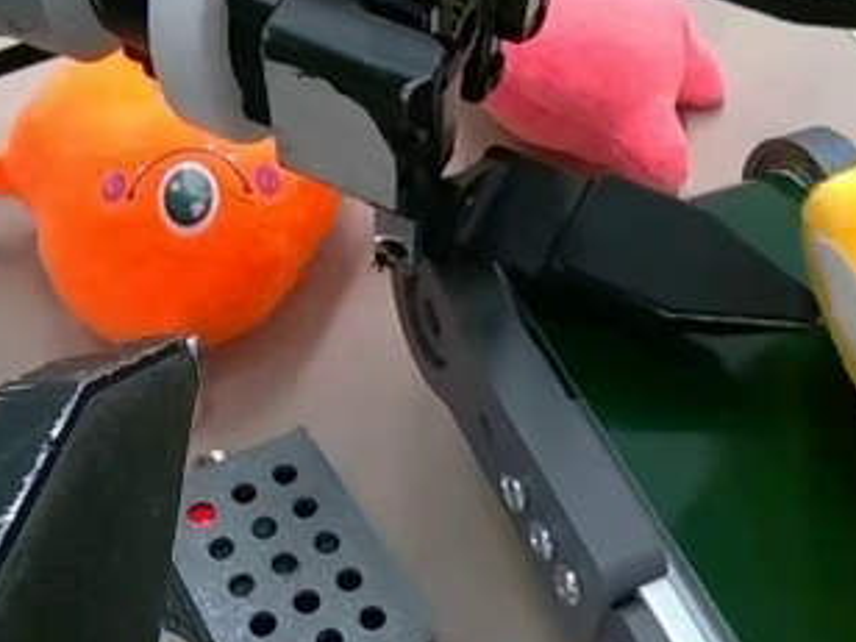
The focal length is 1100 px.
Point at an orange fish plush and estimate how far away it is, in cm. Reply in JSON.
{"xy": [157, 223], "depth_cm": 26.9}
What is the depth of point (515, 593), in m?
0.251
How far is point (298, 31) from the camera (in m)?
0.171
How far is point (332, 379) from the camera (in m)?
0.284
